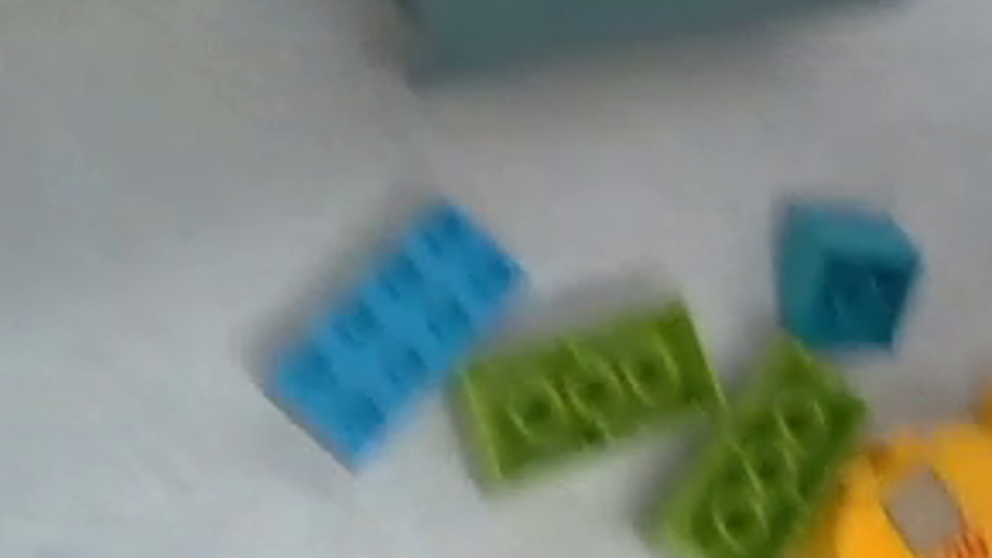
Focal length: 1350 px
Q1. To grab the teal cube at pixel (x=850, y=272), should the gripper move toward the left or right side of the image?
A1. right

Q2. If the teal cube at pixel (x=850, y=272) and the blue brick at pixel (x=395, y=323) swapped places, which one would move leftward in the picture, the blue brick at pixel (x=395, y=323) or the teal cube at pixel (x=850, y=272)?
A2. the teal cube

